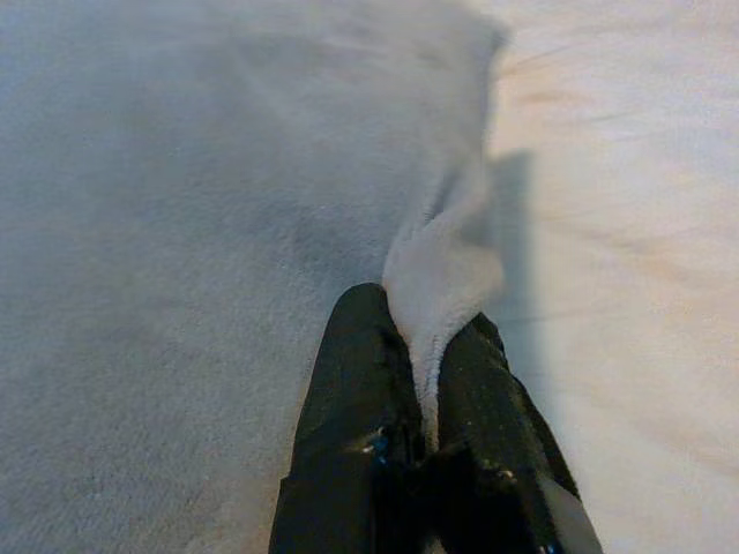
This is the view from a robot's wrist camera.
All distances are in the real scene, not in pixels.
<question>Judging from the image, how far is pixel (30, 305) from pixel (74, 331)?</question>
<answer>12mm</answer>
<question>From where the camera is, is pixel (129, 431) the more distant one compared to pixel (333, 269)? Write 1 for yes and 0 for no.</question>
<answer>0</answer>
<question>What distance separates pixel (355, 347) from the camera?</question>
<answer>69mm</answer>
